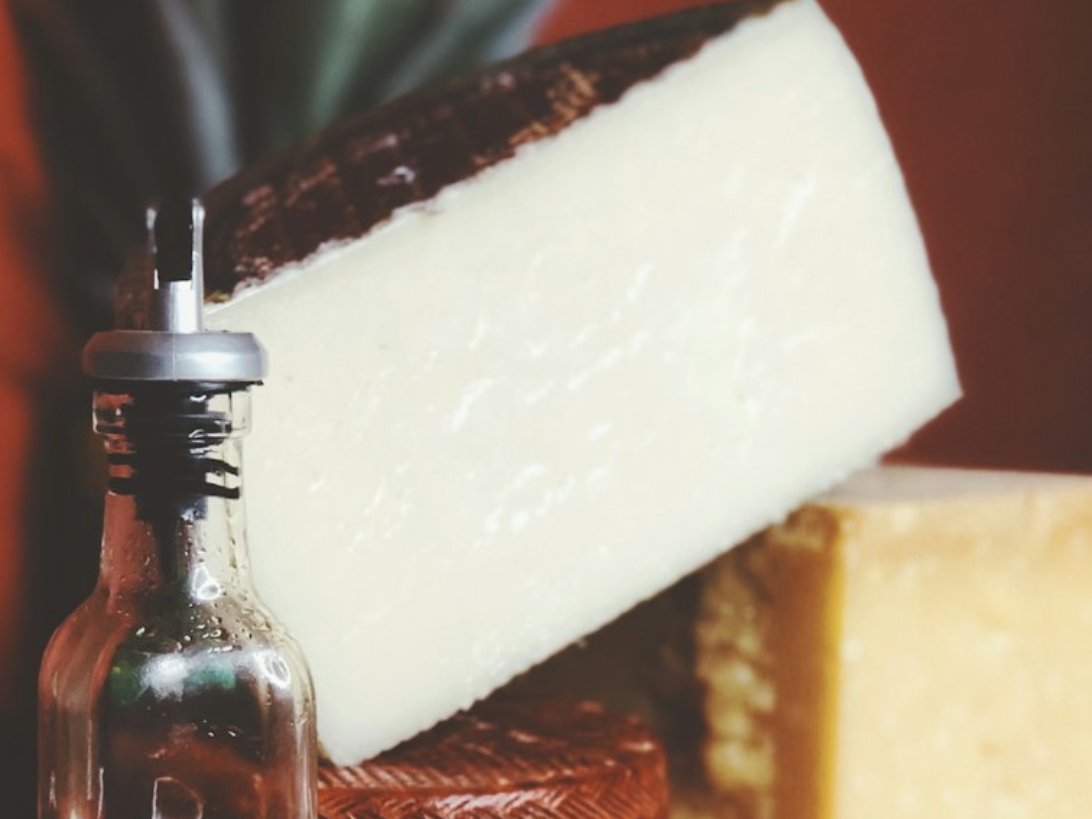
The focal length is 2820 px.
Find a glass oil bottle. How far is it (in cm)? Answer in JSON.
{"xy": [171, 731], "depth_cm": 57.0}
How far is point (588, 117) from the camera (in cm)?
65.8
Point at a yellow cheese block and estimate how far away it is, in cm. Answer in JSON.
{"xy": [959, 725], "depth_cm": 71.9}
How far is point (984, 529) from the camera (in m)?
0.71
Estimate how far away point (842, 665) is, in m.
0.69
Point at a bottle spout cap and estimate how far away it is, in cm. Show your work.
Position in the image: (175, 318)
Edges: (174, 383), (178, 200)
Apparent span = √((178 - 174)² + (383 - 200)²) = 183 px
Real span ≈ 3.5 cm
Distance from the camera = focal length × real span / apparent span = 2820 × 3.5 / 183 = 53.9 cm
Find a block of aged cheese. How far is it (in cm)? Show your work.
Position in the image: (566, 345)
Edges: (260, 587), (871, 104)
Apparent span = √((871 - 260)² + (587 - 104)²) = 779 px
Real span ≈ 18.3 cm
Distance from the camera = focal length × real span / apparent span = 2820 × 18.3 / 779 = 66.2 cm
